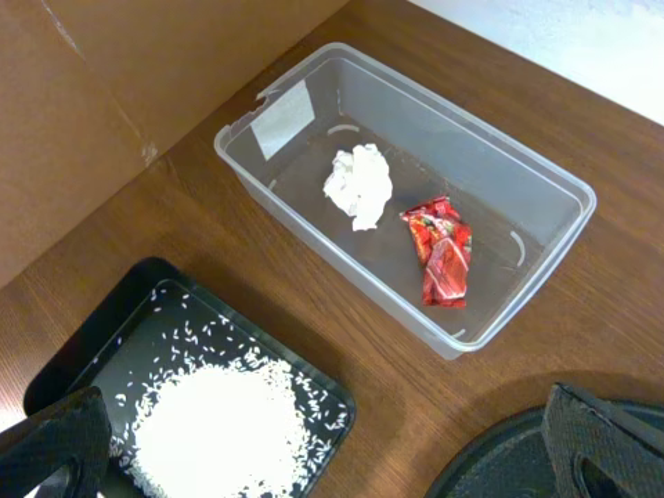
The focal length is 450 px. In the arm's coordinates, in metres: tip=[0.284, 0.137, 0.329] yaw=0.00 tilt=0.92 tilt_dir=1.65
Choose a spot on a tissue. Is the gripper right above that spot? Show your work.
Tissue: pixel (358, 183)
Where the gripper would land: (369, 458)
Gap right in the picture ≈ -0.002 m
Gap up in the picture ≈ 0.268 m
Picture right, in the arm's axes = (cos(yaw), sin(yaw)) = (cos(0.00), sin(0.00)) = (1.000, 0.000)
Picture up, in the arm's axes = (-sin(yaw), cos(yaw)) = (0.000, 1.000)
Move = gap right · picture right + gap up · picture up = -0.002 · (1.000, 0.000) + 0.268 · (0.000, 1.000) = (-0.002, 0.268) m
Goal = tip + move = (0.284, 0.137) + (-0.002, 0.268) = (0.282, 0.405) m
Length of the move = √((-0.002)² + 0.268²) = 0.268 m
Lined up (within 0.02 m)? 0.268 ≥ 0.02, so no
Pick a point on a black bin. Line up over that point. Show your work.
Black bin: pixel (123, 299)
Where the gripper would land: (369, 458)
Gap right in the picture ≈ -0.242 m
Gap up in the picture ≈ 0.144 m
Picture right, in the arm's axes = (cos(yaw), sin(yaw)) = (cos(0.00), sin(0.00)) = (1.000, 0.000)
Picture up, in the arm's axes = (-sin(yaw), cos(yaw)) = (0.000, 1.000)
Move = gap right · picture right + gap up · picture up = -0.242 · (1.000, 0.000) + 0.144 · (0.000, 1.000) = (-0.242, 0.144) m
Goal = tip + move = (0.284, 0.137) + (-0.242, 0.144) = (0.042, 0.281) m
Length of the move = √((-0.242)² + 0.144²) = 0.282 m
Lined up to begin with (within 0.02 m)? 0.282 ≥ 0.02, so no
